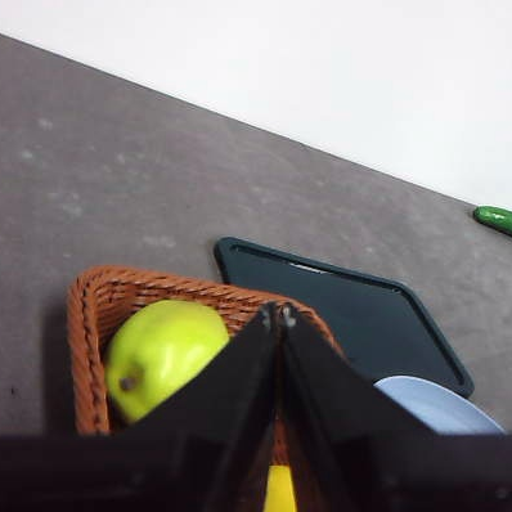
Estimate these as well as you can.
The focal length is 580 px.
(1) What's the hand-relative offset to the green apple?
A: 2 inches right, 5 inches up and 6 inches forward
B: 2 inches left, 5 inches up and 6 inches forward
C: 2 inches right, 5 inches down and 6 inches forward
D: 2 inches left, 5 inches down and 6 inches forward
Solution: D
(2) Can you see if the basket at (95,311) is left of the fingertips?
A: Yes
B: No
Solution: A
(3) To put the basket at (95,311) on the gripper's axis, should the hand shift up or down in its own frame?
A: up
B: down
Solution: B
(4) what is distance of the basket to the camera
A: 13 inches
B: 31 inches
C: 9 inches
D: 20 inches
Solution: A
